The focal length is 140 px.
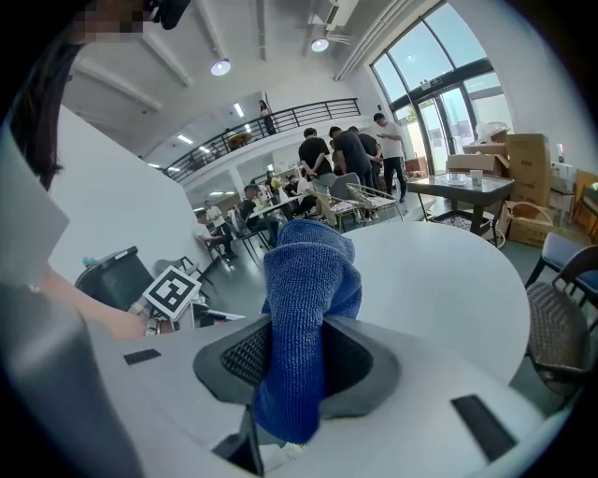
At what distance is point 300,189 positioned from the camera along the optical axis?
9.597ft

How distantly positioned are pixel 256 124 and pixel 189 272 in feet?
16.789

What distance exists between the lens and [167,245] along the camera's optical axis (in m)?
1.798

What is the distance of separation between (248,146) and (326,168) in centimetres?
335.4

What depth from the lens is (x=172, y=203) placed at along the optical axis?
216.2cm

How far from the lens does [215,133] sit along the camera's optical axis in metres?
4.726

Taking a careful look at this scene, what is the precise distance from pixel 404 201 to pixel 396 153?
99.7 cm

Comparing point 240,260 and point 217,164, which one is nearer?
point 240,260

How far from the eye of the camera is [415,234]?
1.066 ft

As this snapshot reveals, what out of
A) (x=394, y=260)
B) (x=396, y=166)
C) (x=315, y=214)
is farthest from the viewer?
(x=315, y=214)

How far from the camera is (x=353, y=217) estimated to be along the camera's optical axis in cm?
248.8

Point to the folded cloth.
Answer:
(308, 281)

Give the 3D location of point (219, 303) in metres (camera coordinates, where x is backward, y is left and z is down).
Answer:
(-1.552, 1.007, 0.772)

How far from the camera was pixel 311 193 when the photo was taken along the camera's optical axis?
9.085 feet

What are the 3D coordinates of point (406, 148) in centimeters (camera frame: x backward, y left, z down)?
(-352.1, -364.5, -317.9)

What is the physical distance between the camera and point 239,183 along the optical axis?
4316mm

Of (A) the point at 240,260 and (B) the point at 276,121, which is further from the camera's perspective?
(B) the point at 276,121

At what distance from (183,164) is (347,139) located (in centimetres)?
583.4
